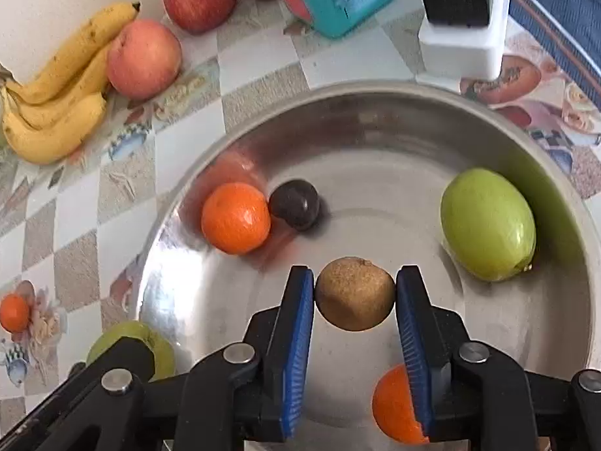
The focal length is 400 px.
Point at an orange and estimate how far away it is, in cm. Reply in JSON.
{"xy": [236, 218], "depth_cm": 20.1}
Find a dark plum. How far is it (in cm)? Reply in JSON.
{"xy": [295, 205], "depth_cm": 21.0}
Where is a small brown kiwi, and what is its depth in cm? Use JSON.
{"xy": [355, 293], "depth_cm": 11.3}
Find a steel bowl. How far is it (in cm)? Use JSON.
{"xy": [581, 210], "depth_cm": 14.7}
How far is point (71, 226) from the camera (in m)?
0.288
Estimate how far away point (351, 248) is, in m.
0.209
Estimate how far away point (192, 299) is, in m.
0.214
